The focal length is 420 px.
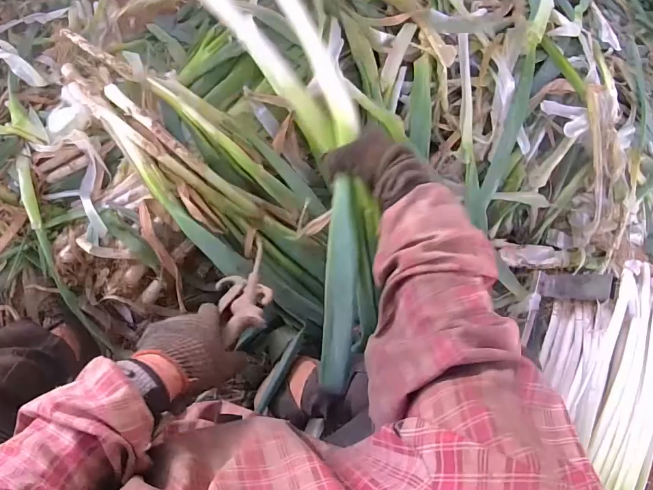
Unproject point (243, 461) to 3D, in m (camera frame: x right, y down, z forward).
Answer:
(-0.055, 0.162, 0.281)

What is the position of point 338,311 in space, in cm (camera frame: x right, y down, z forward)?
(1.6, 8.3, 52.6)

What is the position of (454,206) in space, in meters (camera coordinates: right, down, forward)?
(0.128, -0.038, 0.399)

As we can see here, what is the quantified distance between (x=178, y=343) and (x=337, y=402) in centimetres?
25.8

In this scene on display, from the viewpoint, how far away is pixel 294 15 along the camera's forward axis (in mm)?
489

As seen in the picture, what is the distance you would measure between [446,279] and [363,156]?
0.582 feet

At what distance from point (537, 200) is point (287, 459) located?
0.661 metres

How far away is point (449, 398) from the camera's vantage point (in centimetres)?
28.2

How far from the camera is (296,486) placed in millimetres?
260

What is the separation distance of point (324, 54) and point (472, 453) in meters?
0.457

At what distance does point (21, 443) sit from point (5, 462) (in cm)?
2.3

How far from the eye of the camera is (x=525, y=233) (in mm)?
822

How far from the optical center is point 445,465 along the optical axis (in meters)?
0.242

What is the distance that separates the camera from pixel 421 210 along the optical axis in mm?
395

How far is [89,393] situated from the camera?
29.4 centimetres

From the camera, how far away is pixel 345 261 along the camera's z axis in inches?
20.48

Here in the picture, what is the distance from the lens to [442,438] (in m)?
0.253

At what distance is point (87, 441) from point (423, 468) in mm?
257
